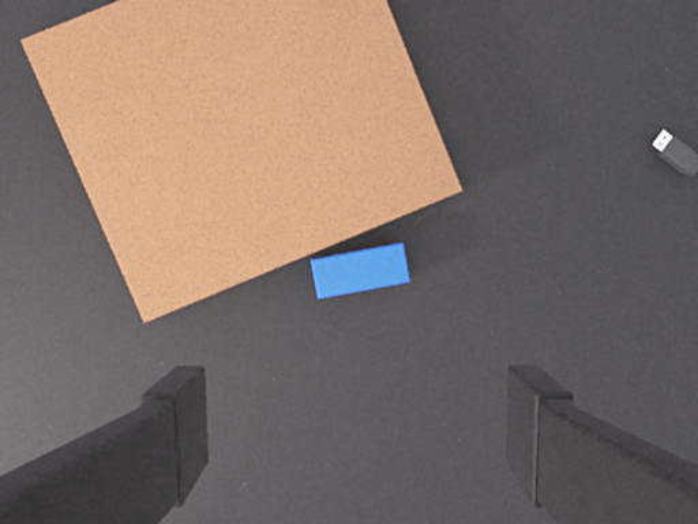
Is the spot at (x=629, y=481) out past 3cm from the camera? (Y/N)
Y
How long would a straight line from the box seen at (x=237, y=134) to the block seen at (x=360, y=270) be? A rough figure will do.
13cm
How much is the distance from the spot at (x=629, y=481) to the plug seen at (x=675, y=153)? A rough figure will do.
38cm
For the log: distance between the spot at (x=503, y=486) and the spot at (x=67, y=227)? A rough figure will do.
40cm
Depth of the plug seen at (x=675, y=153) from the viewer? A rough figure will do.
37cm
